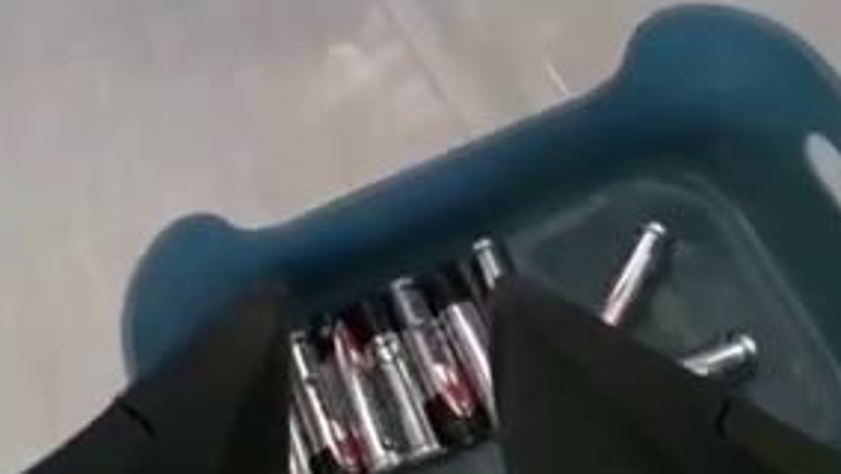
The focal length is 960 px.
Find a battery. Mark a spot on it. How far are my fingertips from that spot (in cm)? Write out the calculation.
Where the fingertips would meet: at (393, 333), depth ≈ 10.9 cm
Battery: at (454, 407), depth ≈ 22.7 cm
Forward = object depth - fingertip depth = 22.7 - 10.9 = 11.8 cm
Right of the fingertips ≈ 2.6 cm
Down from the fingertips ≈ 3.8 cm
Total distance = √(forward² + right² + down²) = √(11.8² + 2.6² + 3.8²) = 12.7 cm
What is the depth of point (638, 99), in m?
0.223
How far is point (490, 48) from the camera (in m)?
0.282
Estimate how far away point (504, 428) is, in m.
0.098
